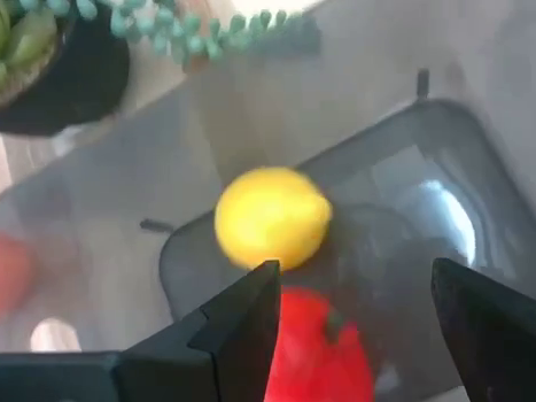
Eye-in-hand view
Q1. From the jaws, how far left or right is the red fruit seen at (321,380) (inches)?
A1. Left: 0.4 in.

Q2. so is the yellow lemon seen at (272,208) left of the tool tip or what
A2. Yes.

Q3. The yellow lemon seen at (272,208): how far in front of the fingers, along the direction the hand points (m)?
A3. 0.033 m.

